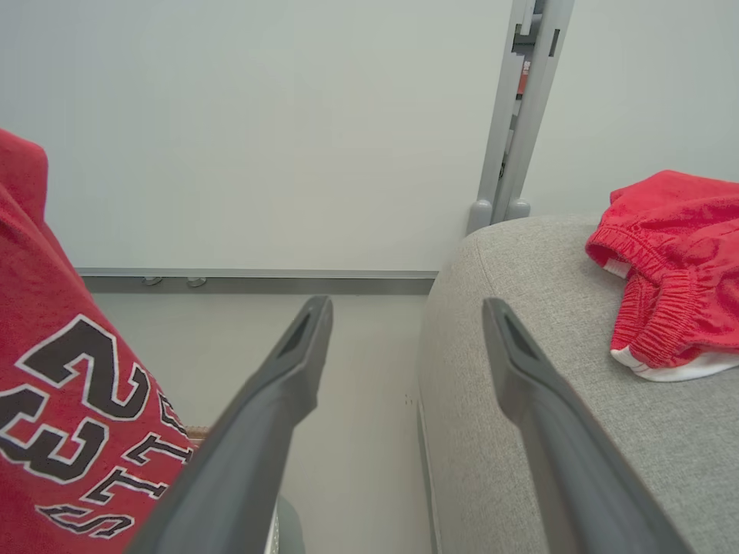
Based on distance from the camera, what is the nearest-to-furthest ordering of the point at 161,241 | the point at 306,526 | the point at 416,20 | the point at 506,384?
the point at 506,384 → the point at 306,526 → the point at 416,20 → the point at 161,241

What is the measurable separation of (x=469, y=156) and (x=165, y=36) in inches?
19.00

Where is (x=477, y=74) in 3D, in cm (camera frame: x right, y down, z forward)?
(16.3, -30.5, 57.0)

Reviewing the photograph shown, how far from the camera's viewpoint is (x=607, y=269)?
0.298m

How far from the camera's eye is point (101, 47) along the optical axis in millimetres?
560

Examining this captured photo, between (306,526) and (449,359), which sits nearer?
(449,359)

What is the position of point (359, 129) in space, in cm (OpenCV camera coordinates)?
(-1.5, -23.6, 61.8)

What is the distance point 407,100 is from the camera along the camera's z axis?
594mm

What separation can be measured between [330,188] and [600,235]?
48.0cm

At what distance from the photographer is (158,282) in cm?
86.4

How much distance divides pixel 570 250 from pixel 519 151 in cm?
36.3

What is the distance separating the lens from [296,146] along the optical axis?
636mm

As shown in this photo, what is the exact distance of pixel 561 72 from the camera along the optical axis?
56.3cm

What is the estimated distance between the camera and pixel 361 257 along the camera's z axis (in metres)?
0.751

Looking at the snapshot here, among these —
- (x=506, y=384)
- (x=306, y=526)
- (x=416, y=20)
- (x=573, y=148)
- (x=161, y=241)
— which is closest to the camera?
(x=506, y=384)

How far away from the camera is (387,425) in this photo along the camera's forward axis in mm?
574

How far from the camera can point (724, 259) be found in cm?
20.5

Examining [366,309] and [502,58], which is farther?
[366,309]

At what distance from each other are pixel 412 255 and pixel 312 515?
479 mm

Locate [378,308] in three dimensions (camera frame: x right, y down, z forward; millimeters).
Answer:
(21, 66, 799)

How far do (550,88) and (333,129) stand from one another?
0.343 meters

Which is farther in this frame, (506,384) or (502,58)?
(502,58)

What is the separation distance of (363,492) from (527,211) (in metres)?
0.550
